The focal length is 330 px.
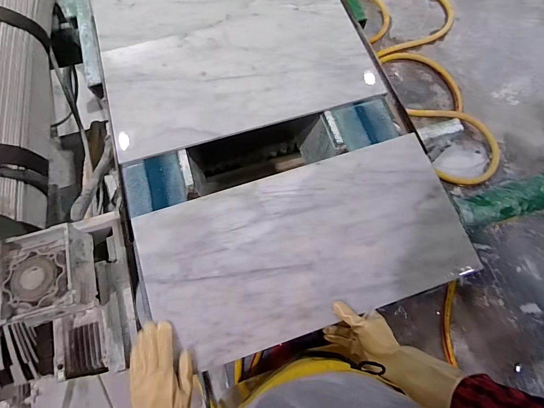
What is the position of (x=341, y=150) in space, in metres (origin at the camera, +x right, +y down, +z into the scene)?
(0.152, -0.117, 0.730)

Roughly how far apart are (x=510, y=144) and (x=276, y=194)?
4.980ft

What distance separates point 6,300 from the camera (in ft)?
1.730

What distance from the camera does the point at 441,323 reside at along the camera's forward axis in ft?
4.163

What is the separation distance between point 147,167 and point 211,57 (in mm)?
302

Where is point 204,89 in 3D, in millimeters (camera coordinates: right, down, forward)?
(-151, -256, 741)

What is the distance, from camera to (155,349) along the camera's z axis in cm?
54.9

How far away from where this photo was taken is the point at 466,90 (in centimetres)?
170.1

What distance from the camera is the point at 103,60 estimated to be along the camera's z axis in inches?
30.21

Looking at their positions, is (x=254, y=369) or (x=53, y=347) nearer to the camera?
(x=53, y=347)

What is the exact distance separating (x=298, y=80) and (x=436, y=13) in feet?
5.018

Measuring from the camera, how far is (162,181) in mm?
682

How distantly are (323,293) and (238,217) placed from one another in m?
0.212

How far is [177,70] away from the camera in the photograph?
768 millimetres

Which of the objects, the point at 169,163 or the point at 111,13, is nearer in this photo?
the point at 169,163

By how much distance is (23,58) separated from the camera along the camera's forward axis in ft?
2.823

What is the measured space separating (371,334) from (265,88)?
54.4 centimetres

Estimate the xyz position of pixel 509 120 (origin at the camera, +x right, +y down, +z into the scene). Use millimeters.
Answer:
(1170, -412, 1631)

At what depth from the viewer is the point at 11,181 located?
769 millimetres

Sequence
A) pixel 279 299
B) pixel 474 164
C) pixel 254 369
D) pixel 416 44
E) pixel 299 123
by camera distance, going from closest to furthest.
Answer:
1. pixel 279 299
2. pixel 299 123
3. pixel 254 369
4. pixel 474 164
5. pixel 416 44

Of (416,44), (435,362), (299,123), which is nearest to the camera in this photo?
(435,362)

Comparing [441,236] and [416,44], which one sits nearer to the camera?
[441,236]

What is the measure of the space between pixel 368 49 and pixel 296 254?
51.0 cm
